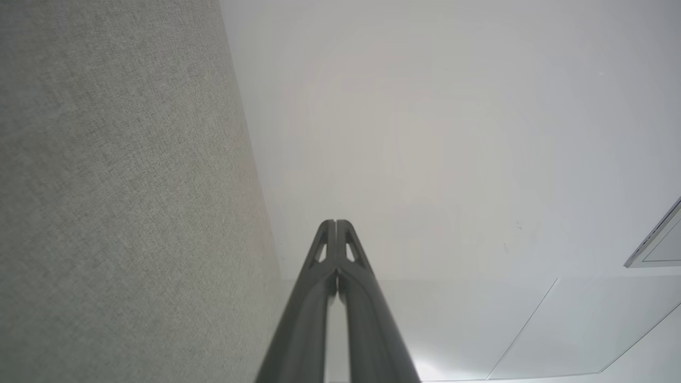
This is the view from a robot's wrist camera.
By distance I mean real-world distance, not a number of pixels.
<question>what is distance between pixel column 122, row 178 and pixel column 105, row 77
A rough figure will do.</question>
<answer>2 inches</answer>
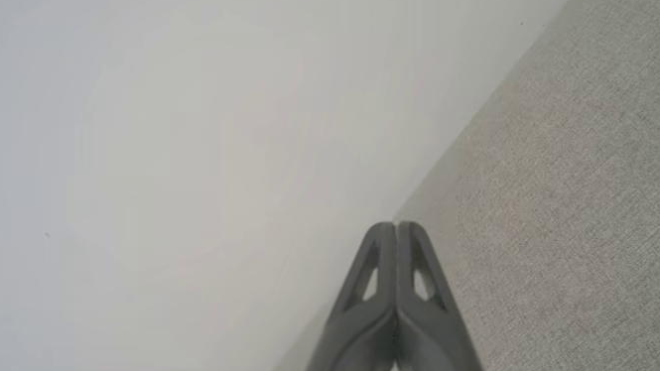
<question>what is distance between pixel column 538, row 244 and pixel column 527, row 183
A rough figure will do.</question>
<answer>2 inches</answer>
